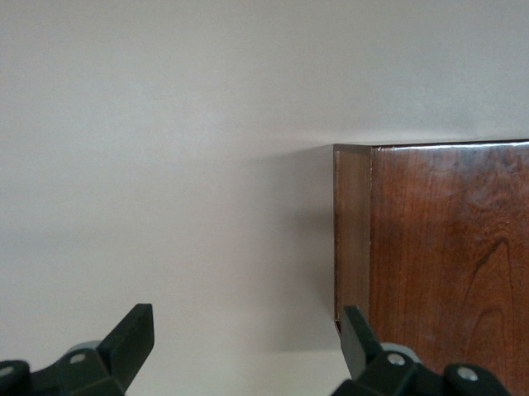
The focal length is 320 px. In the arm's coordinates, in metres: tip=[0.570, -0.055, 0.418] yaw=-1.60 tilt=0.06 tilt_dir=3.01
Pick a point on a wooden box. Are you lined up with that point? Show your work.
Wooden box: at (432, 216)
Going straight down, the gripper lands at: (263, 201)
Gap right in the image ≈ 0.202 m
Gap up in the image ≈ 0.010 m (as if seen from straight overhead; perspective puts the point's pixel below the landing spot)
Image right, in the arm's axes = (cos(yaw), sin(yaw)) = (cos(-1.60), sin(-1.60)) = (-0.029, -1.000)
Image up, in the arm's axes = (-sin(yaw), cos(yaw)) = (1.000, -0.029)
Move = gap right × image right + gap up × image up = 0.202 × (-0.029, -1.000) + 0.010 × (1.000, -0.029) = (0.004, -0.202) m
Goal = tip + move = (0.570, -0.055) + (0.004, -0.202) = (0.574, -0.257) m
Length of the move = √(0.004² + (-0.202)²) = 0.202 m
Lined up (within 0.02 m)? 0.202 ≥ 0.02, so no
